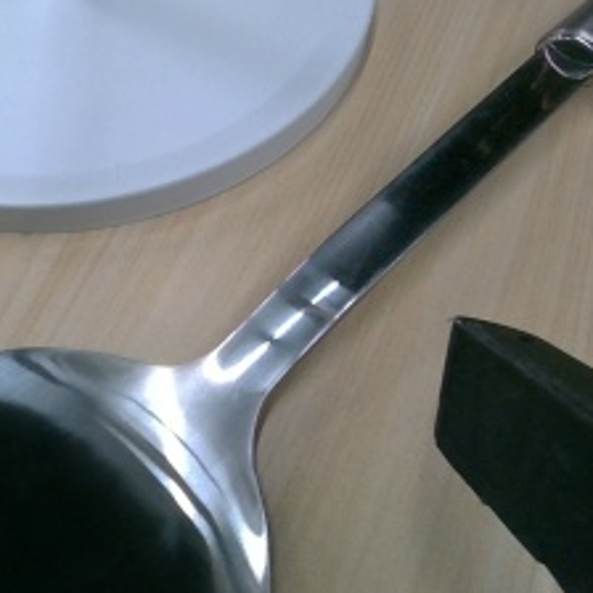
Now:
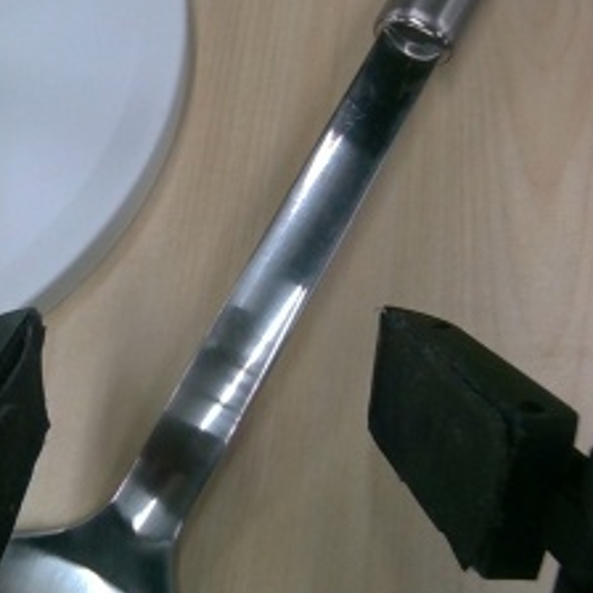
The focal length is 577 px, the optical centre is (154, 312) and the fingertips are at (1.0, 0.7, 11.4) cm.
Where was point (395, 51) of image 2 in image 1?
[548, 68]
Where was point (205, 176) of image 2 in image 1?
[357, 135]
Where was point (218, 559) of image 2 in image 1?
[300, 436]
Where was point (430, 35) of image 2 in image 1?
[592, 55]
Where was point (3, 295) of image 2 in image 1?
[157, 171]
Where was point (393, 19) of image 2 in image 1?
[557, 38]
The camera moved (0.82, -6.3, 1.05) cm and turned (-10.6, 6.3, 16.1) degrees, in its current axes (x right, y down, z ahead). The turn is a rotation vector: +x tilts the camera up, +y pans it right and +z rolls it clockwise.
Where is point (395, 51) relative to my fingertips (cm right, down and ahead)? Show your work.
Match in image 1: (548, 68)
Lens distortion: small
Corrected for the turn = (548, 68) rotated by (10.6, -6.3, -16.1) degrees = (401, -150)
Shift in y = -150 - 51 = -201 px
Pixels from centre = -150 - 312 = -462 px
Depth = (focal length * move down - pixels from centre * move ahead) / shift = (577 * (-6.3) - (-462) * 1.05) / (-201) = (-3635.1 - (-485.1)) / (-201) = -3150 / (-201) = 15.7 cm
Right of the camera = (x - centre x) * depth / focal length = (395 - 154) * 15.7 / 577 = 6.6 cm
Down from the camera = (y - centre y) * depth / focal length = (51 - 312) * 15.7 / 577 = -7.1 cm
From the fingertips = (right, down, depth) - fingertips = (6.6, -7.1, 15.7) - (1.0, 0.7, 11.4) = (5.6, -7.8, 4.3) cm
Between the fingers? no
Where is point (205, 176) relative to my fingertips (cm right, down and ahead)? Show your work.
Match in image 1: (357, 135)
Lens distortion: small
Corrected for the turn = (357, 135) rotated by (10.6, -6.3, -16.1) degrees = (228, -27)
Shift in y = -27 - 176 = -203 px
Pixels from centre = -27 - 312 = -339 px
Depth = (focal length * move down - pixels from centre * move ahead) / shift = (577 * (-6.3) - (-339) * 1.05) / (-203) = (-3635.1 - (-355.95)) / (-203) = -3279.15 / (-203) = 16.2 cm
Right of the camera = (x - centre x) * depth / focal length = (205 - 154) * 16.2 / 577 = 1.4 cm
Down from the camera = (y - centre y) * depth / focal length = (176 - 312) * 16.2 / 577 = -3.8 cm
From the fingertips = (right, down, depth) - fingertips = (1.4, -3.8, 16.2) - (1.0, 0.7, 11.4) = (0.4, -4.5, 4.8) cm
Between the fingers? no
